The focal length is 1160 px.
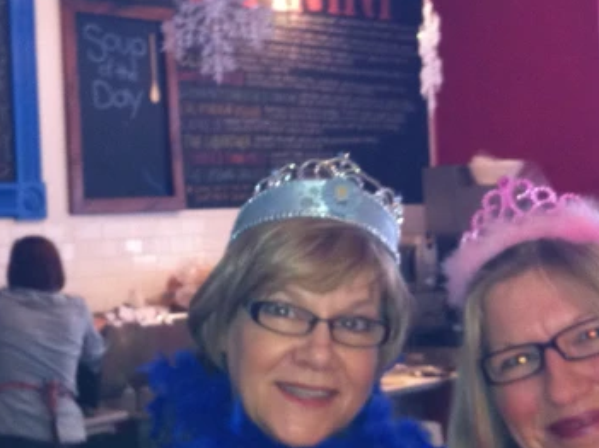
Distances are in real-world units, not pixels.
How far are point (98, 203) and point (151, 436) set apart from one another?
3202mm

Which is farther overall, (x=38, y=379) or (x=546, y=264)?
(x=38, y=379)

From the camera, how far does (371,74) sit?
6.33 meters

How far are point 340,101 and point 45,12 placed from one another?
198cm

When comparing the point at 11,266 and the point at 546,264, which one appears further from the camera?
the point at 11,266

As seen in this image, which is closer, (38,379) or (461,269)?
(461,269)

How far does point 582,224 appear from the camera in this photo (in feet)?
5.39

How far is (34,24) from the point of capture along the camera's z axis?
14.9ft

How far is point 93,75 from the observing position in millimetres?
4772

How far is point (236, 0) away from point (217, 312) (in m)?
3.65

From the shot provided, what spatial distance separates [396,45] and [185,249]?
2.03 meters

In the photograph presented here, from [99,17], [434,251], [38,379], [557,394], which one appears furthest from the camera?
[434,251]

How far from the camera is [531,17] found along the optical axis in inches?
255

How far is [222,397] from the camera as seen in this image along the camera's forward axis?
1676 millimetres

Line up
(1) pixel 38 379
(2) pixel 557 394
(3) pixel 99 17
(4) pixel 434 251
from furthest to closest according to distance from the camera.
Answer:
(4) pixel 434 251 > (3) pixel 99 17 > (1) pixel 38 379 > (2) pixel 557 394

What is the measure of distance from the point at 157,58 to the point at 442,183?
6.40 feet

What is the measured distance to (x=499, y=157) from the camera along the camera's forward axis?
6.60 m

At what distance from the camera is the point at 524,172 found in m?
6.13

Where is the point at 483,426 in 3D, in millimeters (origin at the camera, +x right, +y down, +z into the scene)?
(265, 292, 1686)

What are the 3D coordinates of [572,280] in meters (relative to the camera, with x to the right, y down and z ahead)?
(0.37, 0.08, 1.60)

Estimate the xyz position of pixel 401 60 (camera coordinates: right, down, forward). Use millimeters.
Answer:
(574, -920, 6547)

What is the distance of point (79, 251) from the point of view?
15.4 ft

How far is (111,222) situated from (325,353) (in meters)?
3.33
